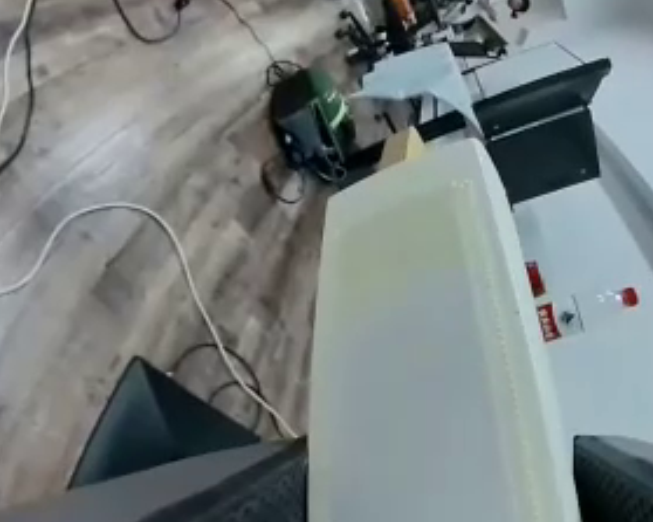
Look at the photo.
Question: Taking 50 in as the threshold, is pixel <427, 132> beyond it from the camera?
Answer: yes

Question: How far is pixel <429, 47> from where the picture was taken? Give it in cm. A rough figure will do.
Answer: 145 cm

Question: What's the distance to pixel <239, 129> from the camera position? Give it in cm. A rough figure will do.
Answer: 128 cm

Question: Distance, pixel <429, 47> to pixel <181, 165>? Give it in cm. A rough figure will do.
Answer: 119 cm

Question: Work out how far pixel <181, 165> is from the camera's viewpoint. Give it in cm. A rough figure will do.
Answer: 103 cm

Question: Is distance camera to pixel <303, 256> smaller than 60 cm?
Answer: no

